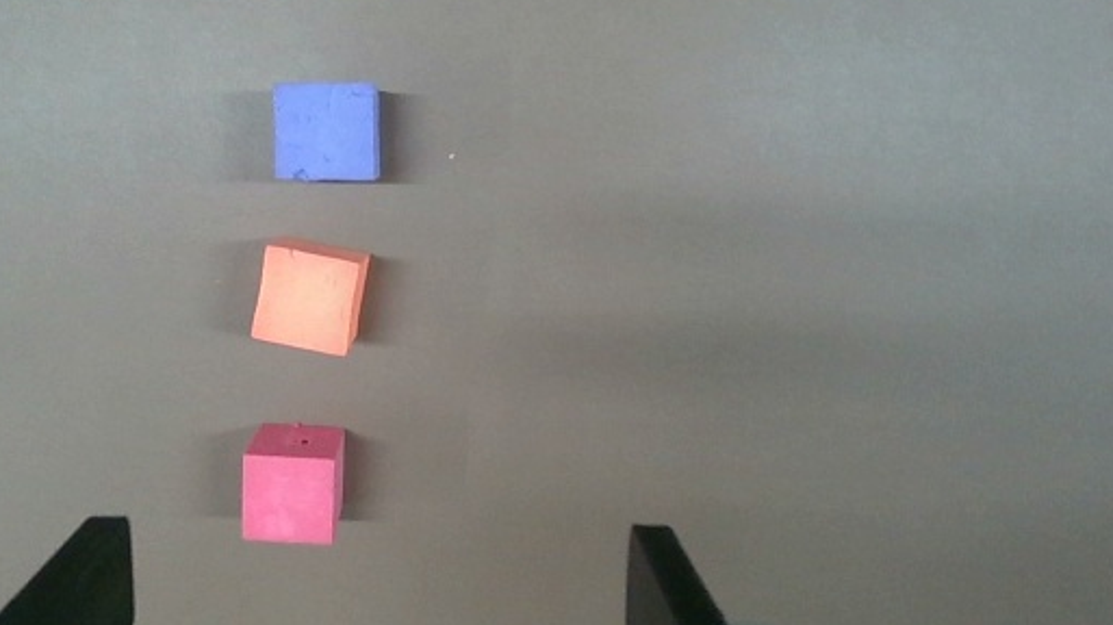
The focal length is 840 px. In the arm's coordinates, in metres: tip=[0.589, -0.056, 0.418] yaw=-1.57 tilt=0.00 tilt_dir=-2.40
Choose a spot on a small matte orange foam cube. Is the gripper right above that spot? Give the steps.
Small matte orange foam cube: at (313, 283)
Going straight down, the gripper lands at: (418, 288)
Error right in the picture ≈ -0.065 m
Error up in the picture ≈ 0.012 m
Picture right, in the arm's axes = (cos(yaw), sin(yaw)) = (cos(-1.57), sin(-1.57)) = (0.001, -1.000)
Picture up, in the arm's axes = (-sin(yaw), cos(yaw)) = (1.000, 0.001)
Move = error right × picture right + error up × picture up = -0.065 × (0.001, -1.000) + 0.012 × (1.000, 0.001) = (0.012, 0.065) m
Target = tip + move = (0.589, -0.056) + (0.012, 0.065) = (0.601, 0.009) m
Distance to move = √(0.012² + 0.065²) = 0.066 m
Lined up (within 0.02 m)? 0.066 ≥ 0.02, so no
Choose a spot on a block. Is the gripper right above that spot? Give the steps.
Block: at (324, 120)
Going straight down, the gripper lands at: (418, 288)
Error right in the picture ≈ -0.054 m
Error up in the picture ≈ 0.112 m
Picture right, in the arm's axes = (cos(yaw), sin(yaw)) = (cos(-1.57), sin(-1.57)) = (0.001, -1.000)
Picture up, in the arm's axes = (-sin(yaw), cos(yaw)) = (1.000, 0.001)
Move = error right × picture right + error up × picture up = -0.054 × (0.001, -1.000) + 0.112 × (1.000, 0.001) = (0.112, 0.054) m
Target = tip + move = (0.589, -0.056) + (0.112, 0.054) = (0.701, -0.002) m
Distance to move = √(0.112² + 0.054²) = 0.124 m
Lined up (within 0.02 m)? 0.124 ≥ 0.02, so no
